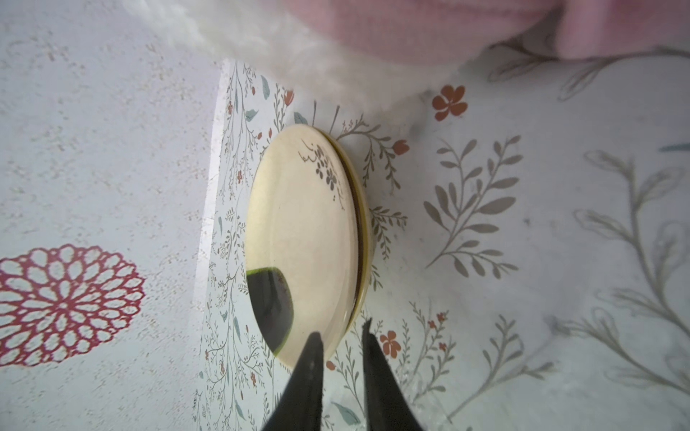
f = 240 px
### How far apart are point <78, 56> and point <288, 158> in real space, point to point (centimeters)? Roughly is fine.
29 centimeters.

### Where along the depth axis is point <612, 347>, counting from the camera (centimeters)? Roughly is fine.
8 centimeters.

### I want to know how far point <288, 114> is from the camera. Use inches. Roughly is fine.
9 inches.

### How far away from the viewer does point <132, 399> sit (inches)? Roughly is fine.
17 inches.

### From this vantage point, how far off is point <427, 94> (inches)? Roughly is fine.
5 inches.

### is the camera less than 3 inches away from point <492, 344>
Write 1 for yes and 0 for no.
0

